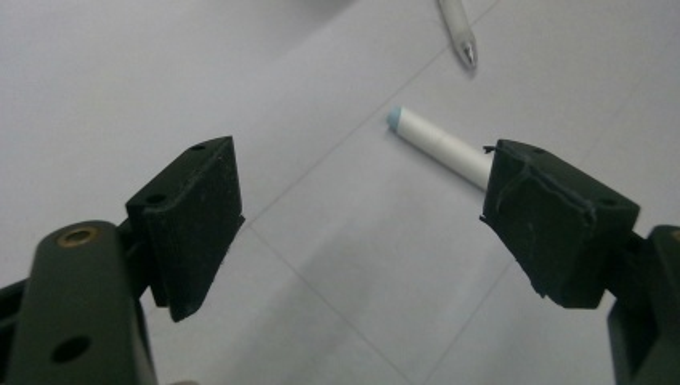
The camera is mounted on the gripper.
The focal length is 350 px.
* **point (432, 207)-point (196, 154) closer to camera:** point (196, 154)
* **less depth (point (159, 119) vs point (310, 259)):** point (310, 259)
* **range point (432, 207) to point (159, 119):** 0.15 metres
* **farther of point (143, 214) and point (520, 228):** point (520, 228)
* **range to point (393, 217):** 0.15 metres
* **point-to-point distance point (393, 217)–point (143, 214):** 0.10 metres
